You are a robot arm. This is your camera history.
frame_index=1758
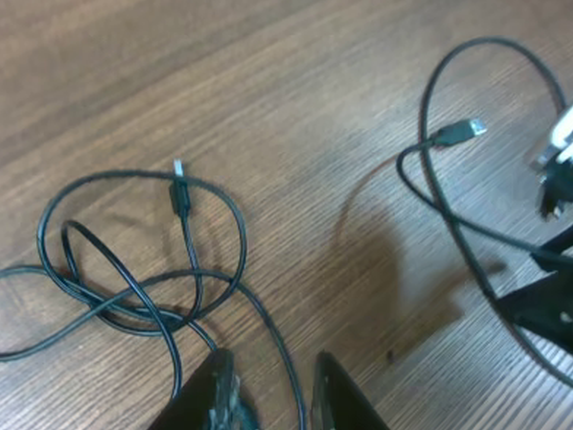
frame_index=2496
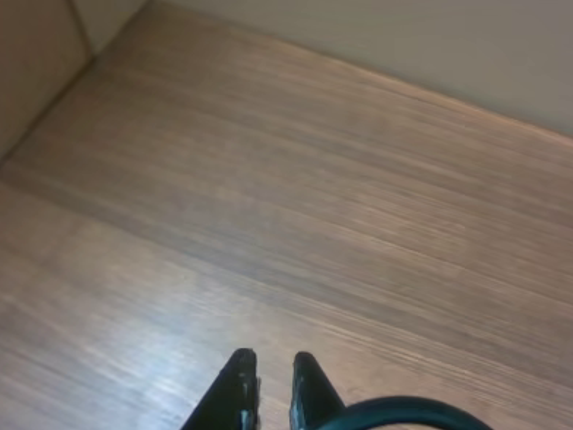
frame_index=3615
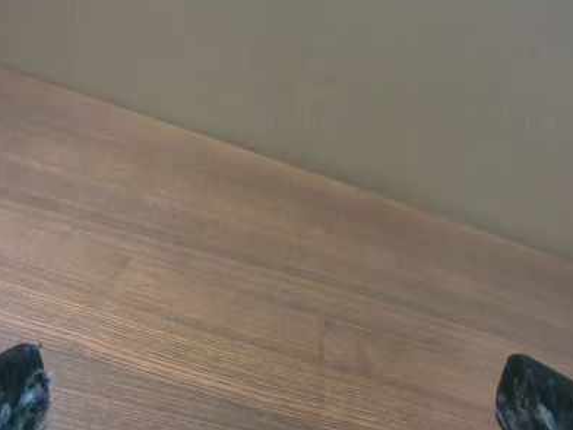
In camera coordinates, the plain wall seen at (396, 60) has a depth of 57.1 centimeters.
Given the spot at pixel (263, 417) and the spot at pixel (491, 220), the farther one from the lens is the spot at pixel (491, 220).
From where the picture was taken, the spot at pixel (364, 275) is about 46.4 centimeters away.
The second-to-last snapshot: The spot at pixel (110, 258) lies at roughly 39.5 centimeters from the camera.
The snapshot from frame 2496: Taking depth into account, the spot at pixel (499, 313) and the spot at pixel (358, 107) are 23.3 centimeters apart.
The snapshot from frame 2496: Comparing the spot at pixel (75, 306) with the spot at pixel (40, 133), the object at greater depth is the spot at pixel (40, 133).
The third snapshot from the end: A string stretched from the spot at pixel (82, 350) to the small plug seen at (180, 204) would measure 9.0 centimeters.
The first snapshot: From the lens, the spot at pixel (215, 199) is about 28.0 centimeters away.
